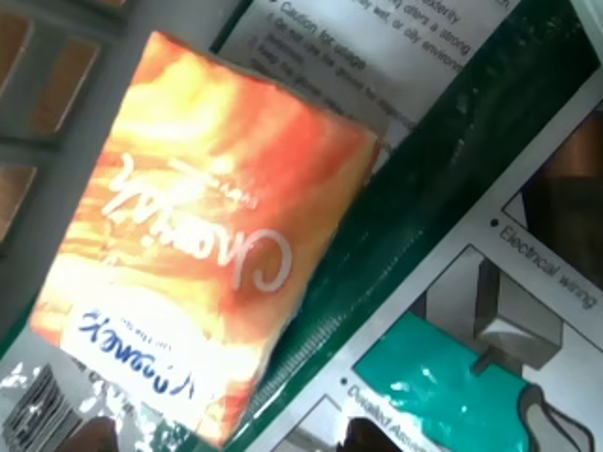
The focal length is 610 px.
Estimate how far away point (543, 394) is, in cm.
12.8
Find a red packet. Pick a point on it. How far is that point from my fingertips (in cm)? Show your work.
Where the fingertips would meet: at (216, 450), depth ≈ 9.5 cm
Red packet: at (231, 165), depth ≈ 12.1 cm
Ahead = object depth - fingertip depth = 12.1 - 9.5 = 2.6 cm
Right of the fingertips ≈ 0.3 cm
Down from the fingertips ≈ -4.7 cm
Distance = √(ahead² + right² + down²) = √(2.6² + 0.3² + (-4.7)²) = 5.4 cm
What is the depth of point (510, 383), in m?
0.130
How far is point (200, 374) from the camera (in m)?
0.128
